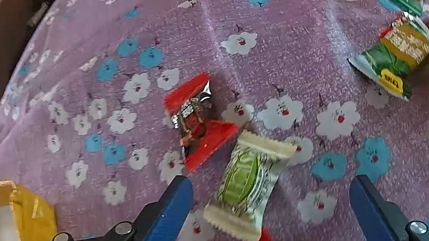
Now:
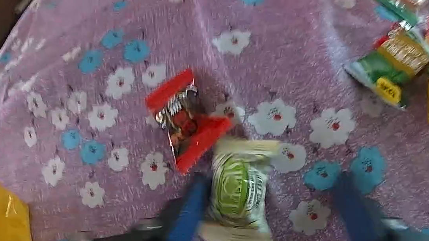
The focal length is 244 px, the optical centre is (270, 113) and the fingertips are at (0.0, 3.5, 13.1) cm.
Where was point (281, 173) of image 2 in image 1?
[290, 166]
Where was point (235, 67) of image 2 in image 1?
[244, 67]
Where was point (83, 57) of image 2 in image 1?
[100, 66]
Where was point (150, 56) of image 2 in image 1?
[163, 61]
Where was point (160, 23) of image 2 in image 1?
[171, 29]
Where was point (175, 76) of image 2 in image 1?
[188, 79]
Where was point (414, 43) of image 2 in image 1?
[417, 33]
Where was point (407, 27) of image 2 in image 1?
[411, 16]
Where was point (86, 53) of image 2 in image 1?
[103, 62]
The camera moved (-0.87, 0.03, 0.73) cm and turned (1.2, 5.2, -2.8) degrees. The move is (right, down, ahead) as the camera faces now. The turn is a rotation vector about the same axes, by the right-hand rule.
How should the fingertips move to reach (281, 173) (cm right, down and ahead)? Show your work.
In image 1: (290, 166)
Lens distortion: small
With the camera's turn undone = (290, 166) rotated by (-1.2, -5.2, 2.8) degrees = (265, 172)
Parallax in x = 265 - 281 = -16 px
Pixels from centre = 265 - 270 = -5 px
Depth = (focal length * move right - pixels from centre * move ahead) / parallax = (244 * (-0.87) - (-5) * 0.73) / (-16) = (-212.28 - (-3.65)) / (-16) = -208.63 / (-16) = 13.0 cm
Right of the camera = (x - centre x) * depth / focal length = (281 - 270) * 13.0 / 244 = 0.6 cm
Down from the camera = (y - centre y) * depth / focal length = (173 - 113) * 13.0 / 244 = 3.2 cm
Offset = (right, down, depth) - fingertips = (0.6, 3.2, 13.0) - (0.0, 3.5, 13.1) = (0.6, -0.3, -0.1) cm
Is that point where the fingertips would close? yes
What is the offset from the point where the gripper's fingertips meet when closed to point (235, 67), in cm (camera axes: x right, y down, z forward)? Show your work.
In image 1: (244, 67)
Lens distortion: small
With the camera's turn undone = (244, 67) rotated by (-1.2, -5.2, 2.8) degrees = (224, 70)
Parallax in x = 224 - 235 = -11 px
Pixels from centre = 224 - 270 = -46 px
Depth = (focal length * move right - pixels from centre * move ahead) / parallax = (244 * (-0.87) - (-46) * 0.73) / (-11) = (-212.28 - (-33.58)) / (-11) = -178.7 / (-11) = 16.2 cm
Right of the camera = (x - centre x) * depth / focal length = (235 - 270) * 16.2 / 244 = -2.3 cm
Down from the camera = (y - centre y) * depth / focal length = (67 - 113) * 16.2 / 244 = -3.1 cm
Offset = (right, down, depth) - fingertips = (-2.3, -3.1, 16.2) - (0.0, 3.5, 13.1) = (-2.3, -6.6, 3.1) cm
Is that point where the fingertips would close? no
